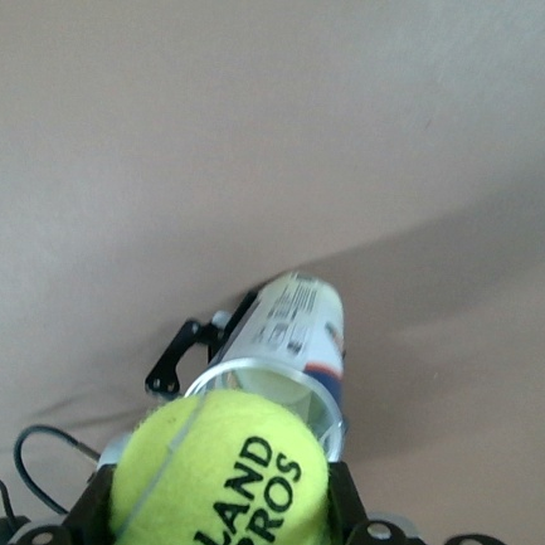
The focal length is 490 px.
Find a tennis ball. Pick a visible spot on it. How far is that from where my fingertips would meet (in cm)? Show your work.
Where the fingertips would meet: pixel (223, 481), depth ≈ 16.4 cm
Tennis ball: pixel (220, 500), depth ≈ 12.4 cm
Ahead = object depth - fingertip depth = 12.4 - 16.4 = -4.0 cm
Right of the fingertips ≈ 0.2 cm
Down from the fingertips ≈ -1.0 cm
Straight-line distance = sqrt(ahead^2 + right^2 + down^2) = sqrt((-4.0)^2 + 0.2^2 + (-1.0)^2) = 4.1 cm
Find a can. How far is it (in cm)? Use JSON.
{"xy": [282, 355], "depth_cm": 24.1}
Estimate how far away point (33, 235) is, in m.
0.422
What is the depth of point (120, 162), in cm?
39.6
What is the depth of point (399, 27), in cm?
34.2
